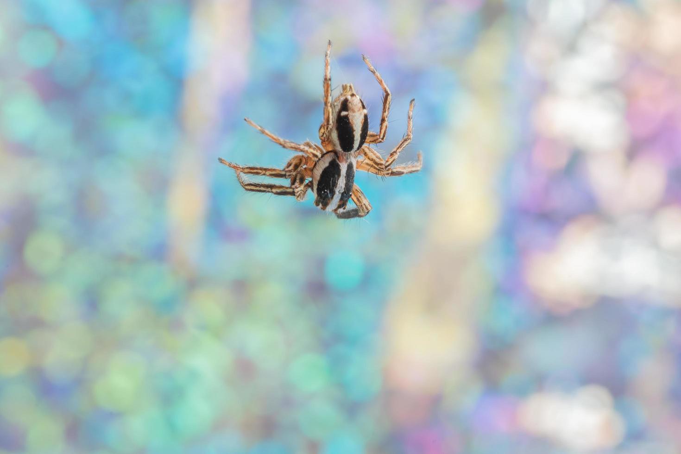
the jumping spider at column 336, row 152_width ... 0.015 m
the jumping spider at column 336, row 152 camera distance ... 0.048 m
